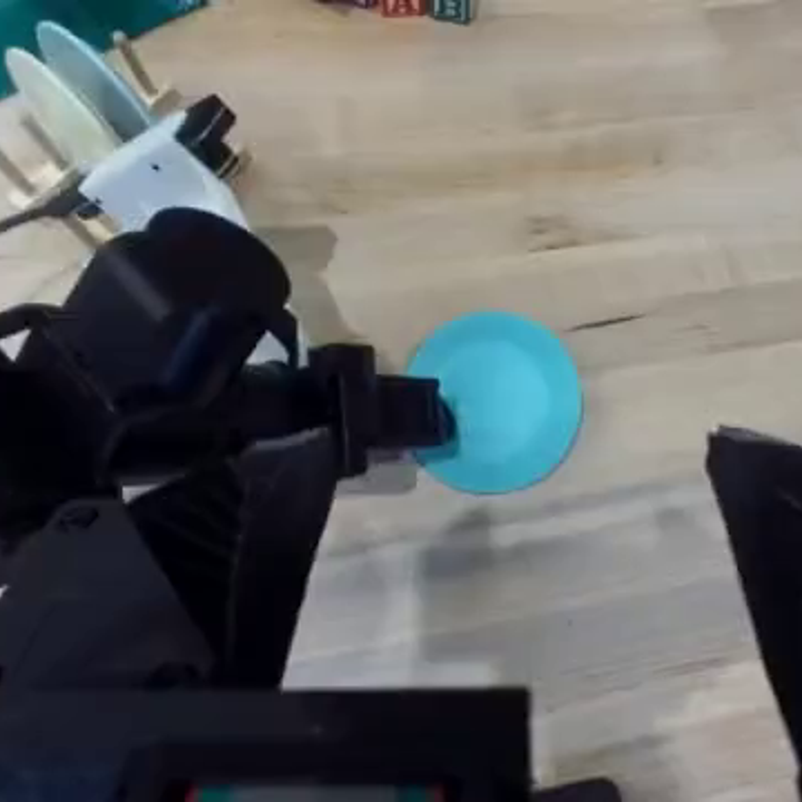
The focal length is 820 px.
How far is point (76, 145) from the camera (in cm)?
48.2
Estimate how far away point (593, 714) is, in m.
0.488
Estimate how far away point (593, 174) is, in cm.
58.1
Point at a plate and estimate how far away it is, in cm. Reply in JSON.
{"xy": [497, 359], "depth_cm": 53.3}
